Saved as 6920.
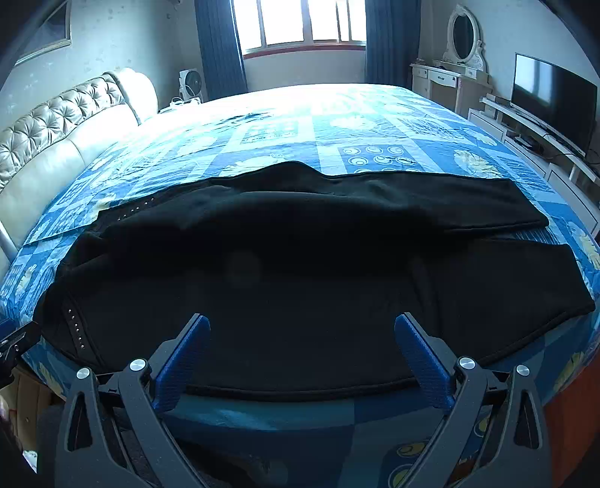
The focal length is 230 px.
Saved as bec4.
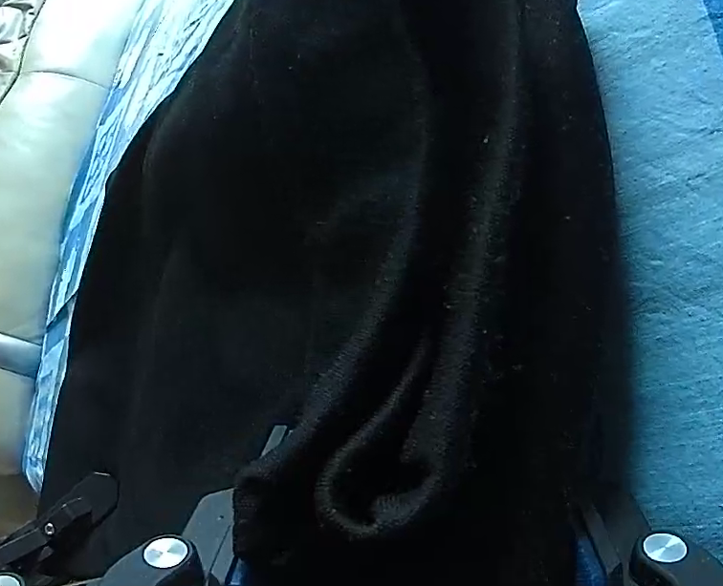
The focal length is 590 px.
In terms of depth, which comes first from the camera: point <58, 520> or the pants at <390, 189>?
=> the pants at <390, 189>
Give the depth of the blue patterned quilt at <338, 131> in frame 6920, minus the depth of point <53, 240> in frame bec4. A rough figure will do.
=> -24 inches
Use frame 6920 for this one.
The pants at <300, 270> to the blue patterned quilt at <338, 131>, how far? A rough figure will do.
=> approx. 17 inches
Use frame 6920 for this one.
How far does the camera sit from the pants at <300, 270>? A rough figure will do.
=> approx. 9 inches
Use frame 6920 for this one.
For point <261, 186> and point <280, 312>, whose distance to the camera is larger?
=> point <261, 186>
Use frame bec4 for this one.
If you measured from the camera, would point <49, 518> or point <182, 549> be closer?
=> point <182, 549>
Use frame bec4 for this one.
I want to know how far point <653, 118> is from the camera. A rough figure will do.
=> approx. 4 inches
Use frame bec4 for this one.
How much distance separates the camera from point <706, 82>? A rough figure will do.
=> approx. 4 inches
